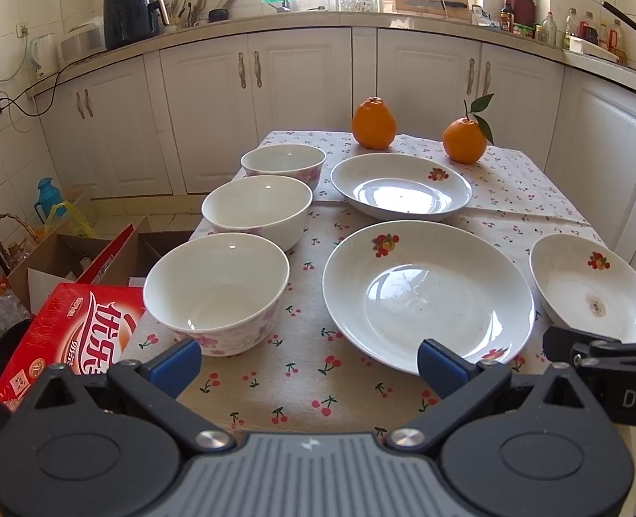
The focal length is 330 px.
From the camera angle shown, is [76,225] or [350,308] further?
[76,225]

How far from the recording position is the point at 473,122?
499mm

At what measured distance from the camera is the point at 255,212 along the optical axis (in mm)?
368

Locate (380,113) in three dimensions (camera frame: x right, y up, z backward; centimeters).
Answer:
(10.9, 25.1, -53.1)

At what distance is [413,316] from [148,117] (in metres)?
1.411

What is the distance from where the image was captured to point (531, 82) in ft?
3.073

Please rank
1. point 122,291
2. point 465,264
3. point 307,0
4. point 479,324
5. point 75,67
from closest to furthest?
point 479,324
point 465,264
point 122,291
point 75,67
point 307,0

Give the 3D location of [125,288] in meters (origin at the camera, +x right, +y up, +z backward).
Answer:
(-0.332, -0.051, -0.505)

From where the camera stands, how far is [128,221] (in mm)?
1496

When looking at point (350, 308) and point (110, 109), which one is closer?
point (350, 308)

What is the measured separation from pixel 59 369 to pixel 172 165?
148.9cm

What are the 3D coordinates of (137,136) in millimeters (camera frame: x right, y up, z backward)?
(-818, 557, -1275)

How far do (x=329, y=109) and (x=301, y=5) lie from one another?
68.9cm

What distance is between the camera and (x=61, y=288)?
506mm

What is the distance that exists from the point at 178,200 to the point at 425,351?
61.31 inches

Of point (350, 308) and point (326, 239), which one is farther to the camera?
point (326, 239)

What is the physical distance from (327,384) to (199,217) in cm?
141.5

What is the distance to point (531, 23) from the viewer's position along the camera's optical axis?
1015mm

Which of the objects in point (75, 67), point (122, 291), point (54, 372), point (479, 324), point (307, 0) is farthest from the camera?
point (307, 0)

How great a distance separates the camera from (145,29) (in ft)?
3.294

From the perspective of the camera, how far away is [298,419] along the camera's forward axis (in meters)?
0.201

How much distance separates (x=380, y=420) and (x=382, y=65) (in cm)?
115.7

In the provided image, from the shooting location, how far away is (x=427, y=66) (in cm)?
99.7
